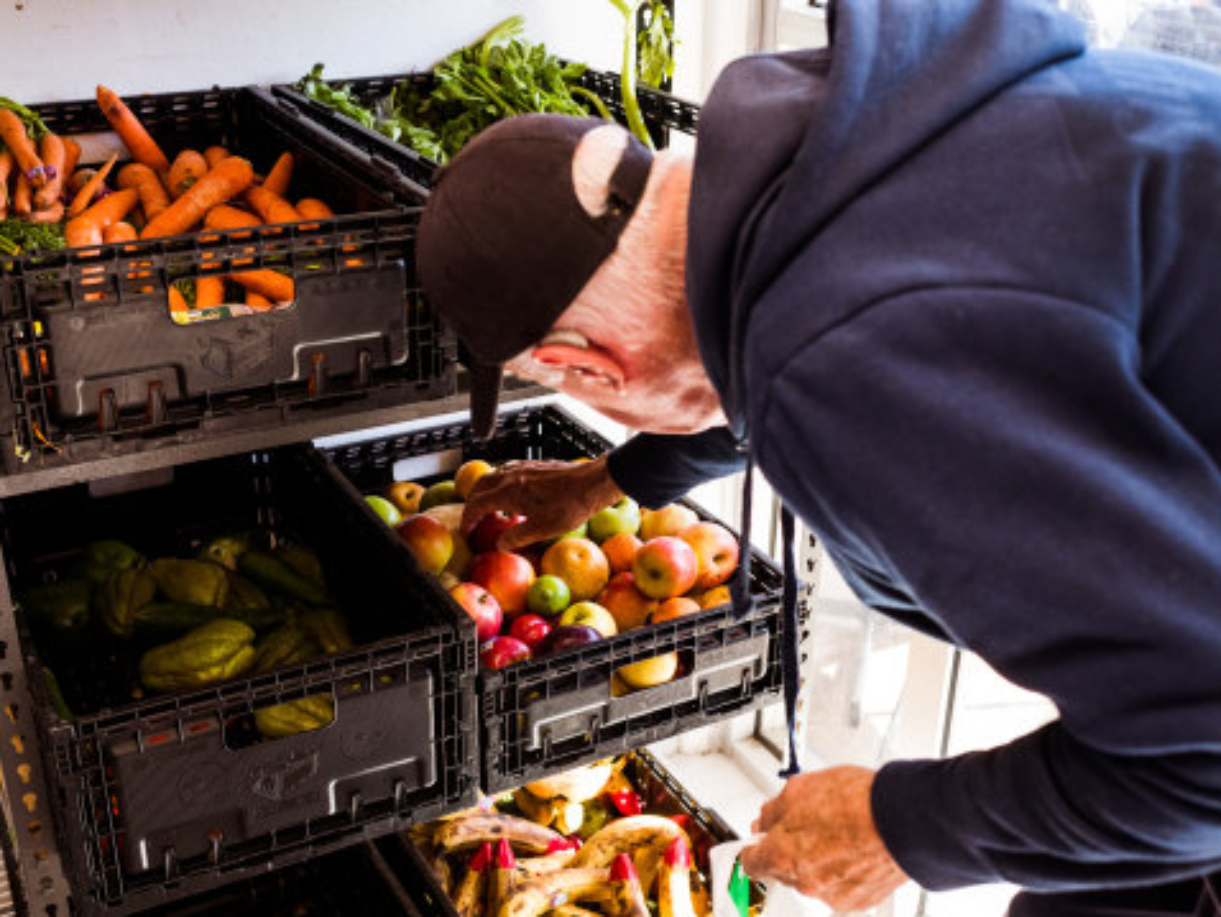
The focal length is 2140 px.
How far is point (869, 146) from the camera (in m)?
1.323
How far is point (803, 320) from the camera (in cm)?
131.4
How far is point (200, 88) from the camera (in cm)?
218.4
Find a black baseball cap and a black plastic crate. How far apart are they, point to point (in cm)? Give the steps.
Black baseball cap: at (517, 241), depth: about 145.1 cm
Black plastic crate: at (228, 369), depth: about 172.9 cm
Offset in the image plane: about 25.3 cm
Depth offset = 172.9 - 145.1 = 27.8 cm
Distance = sqrt(offset in the image plane^2 + depth offset^2) = sqrt(25.3^2 + 27.8^2) = 37.6 cm
